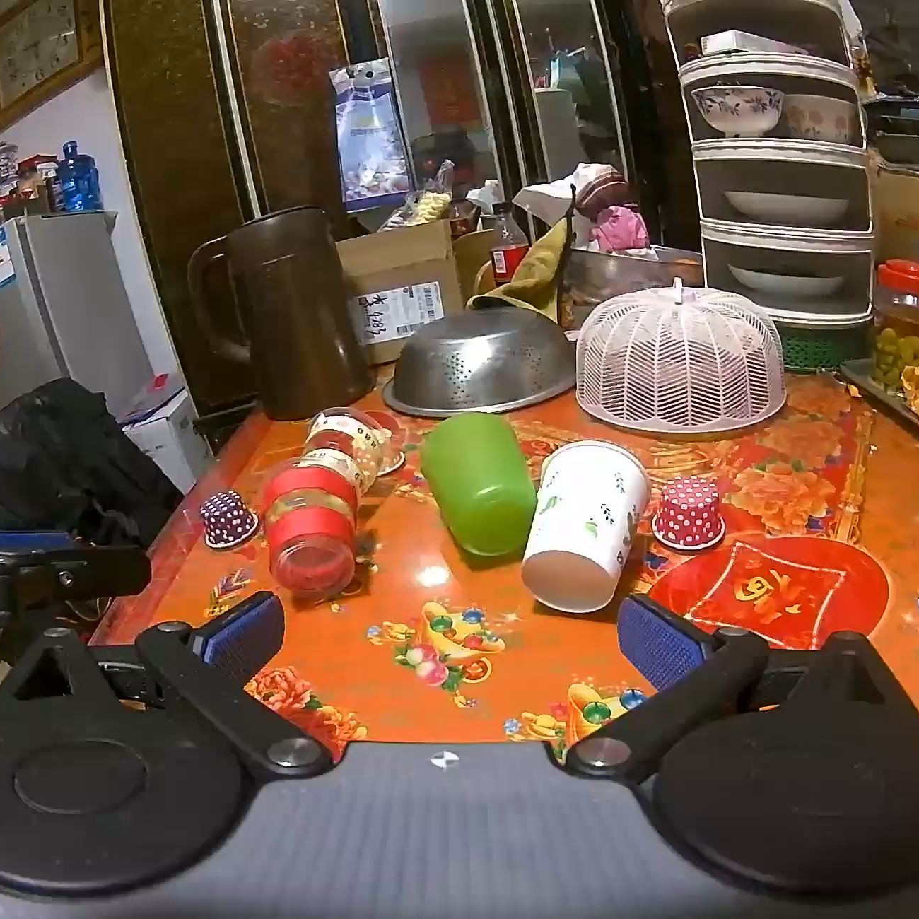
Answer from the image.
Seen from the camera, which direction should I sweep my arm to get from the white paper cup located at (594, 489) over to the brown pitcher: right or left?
left
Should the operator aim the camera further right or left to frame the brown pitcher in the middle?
left
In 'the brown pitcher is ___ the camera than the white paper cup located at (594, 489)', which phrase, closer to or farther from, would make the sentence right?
farther from
